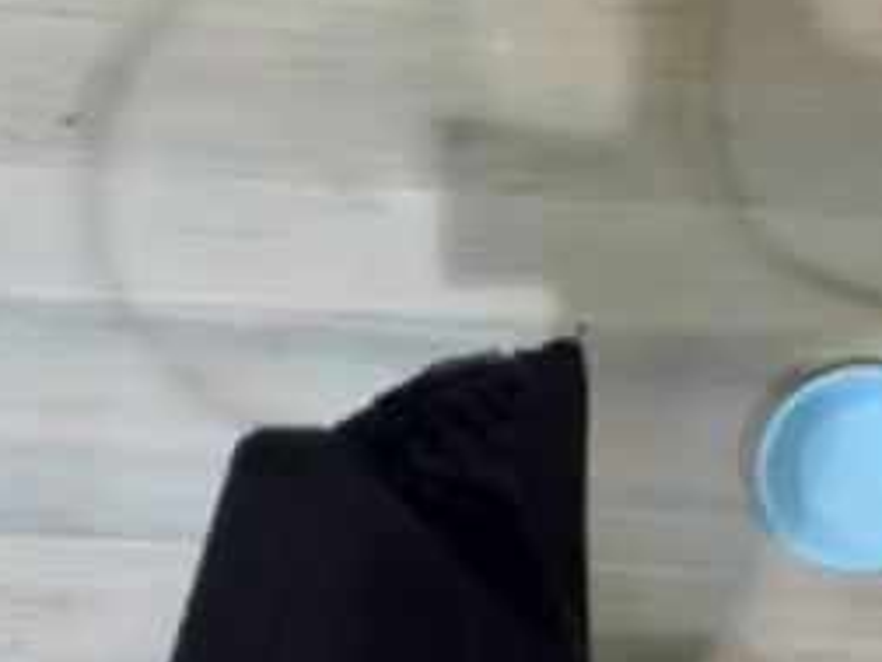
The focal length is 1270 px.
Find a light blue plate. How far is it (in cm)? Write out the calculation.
Location: (866, 457)
Opposite edges: (866, 366), (866, 569)
Span in the image = 569 - 366 = 203 px
True span: about 7.8 cm
Depth = focal length * true span / span in the image = 1270 * 7.8 / 203 = 48.8 cm
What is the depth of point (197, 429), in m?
0.46
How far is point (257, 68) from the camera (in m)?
0.43
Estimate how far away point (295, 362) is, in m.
0.46
